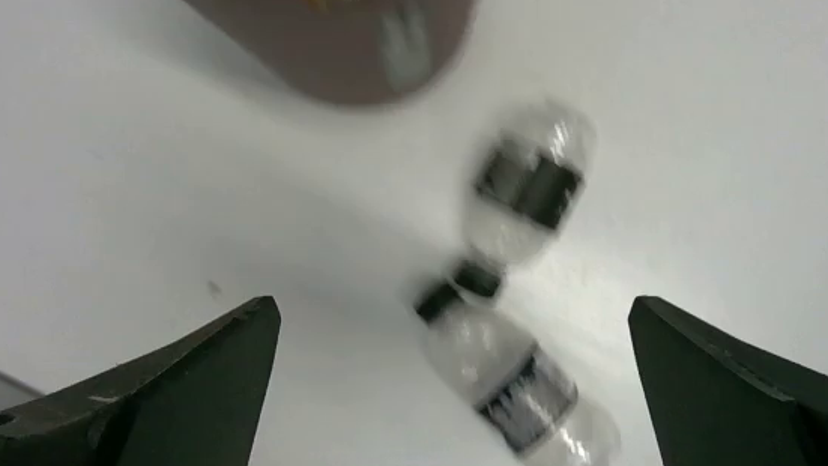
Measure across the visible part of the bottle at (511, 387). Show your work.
Physical size ≈ 5.4 cm
Opposite edges: (483, 415), (546, 353)
Apparent size = sqrt((546 - 483)^2 + (415 - 353)^2) = 88 px
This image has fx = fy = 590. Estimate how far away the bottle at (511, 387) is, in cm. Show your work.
Distance from the camera = focal length * physical size / apparent size = 590 * 5.4 / 88 = 36.2 cm
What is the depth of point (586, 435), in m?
0.351
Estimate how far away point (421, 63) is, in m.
0.350
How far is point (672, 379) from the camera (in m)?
0.119
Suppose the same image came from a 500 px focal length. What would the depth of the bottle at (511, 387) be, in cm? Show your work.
Distance from the camera = focal length * physical size / apparent size = 500 * 5.4 / 88 = 30.7 cm
